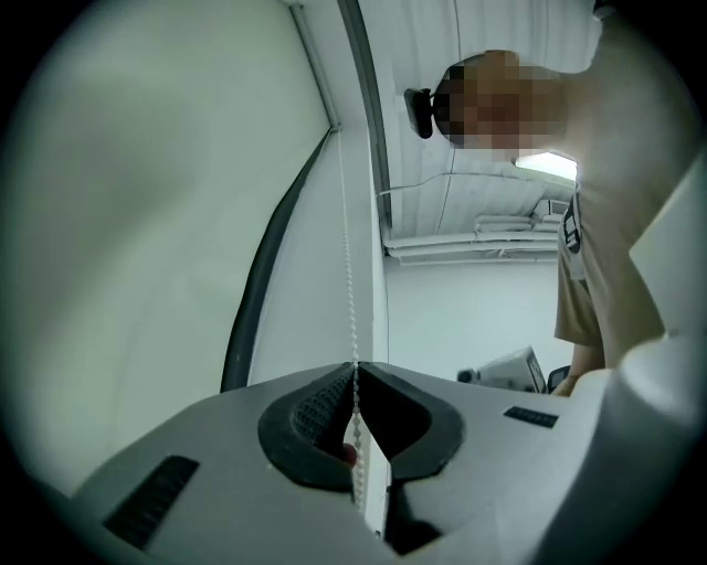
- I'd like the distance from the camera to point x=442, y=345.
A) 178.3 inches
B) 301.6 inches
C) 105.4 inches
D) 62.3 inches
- D)
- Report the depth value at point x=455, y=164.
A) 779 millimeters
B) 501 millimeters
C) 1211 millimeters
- C)
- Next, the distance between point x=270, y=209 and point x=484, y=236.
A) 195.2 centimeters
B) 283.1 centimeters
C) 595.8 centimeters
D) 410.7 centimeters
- A)
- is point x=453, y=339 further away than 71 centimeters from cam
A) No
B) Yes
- B)
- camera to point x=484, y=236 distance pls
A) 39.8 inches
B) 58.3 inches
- B)
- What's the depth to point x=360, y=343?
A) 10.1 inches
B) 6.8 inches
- A)
